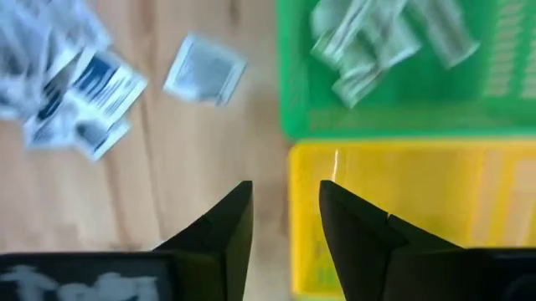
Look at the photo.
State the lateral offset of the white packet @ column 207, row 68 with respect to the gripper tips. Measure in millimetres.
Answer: 57 mm left.
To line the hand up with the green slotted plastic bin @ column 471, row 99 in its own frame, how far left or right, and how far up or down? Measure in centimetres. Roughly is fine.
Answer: 14 cm right, then 2 cm up.
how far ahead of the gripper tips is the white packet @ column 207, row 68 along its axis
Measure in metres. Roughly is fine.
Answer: 0.12 m.
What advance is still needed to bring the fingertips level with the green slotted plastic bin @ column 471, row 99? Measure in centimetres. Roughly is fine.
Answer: 10 cm.
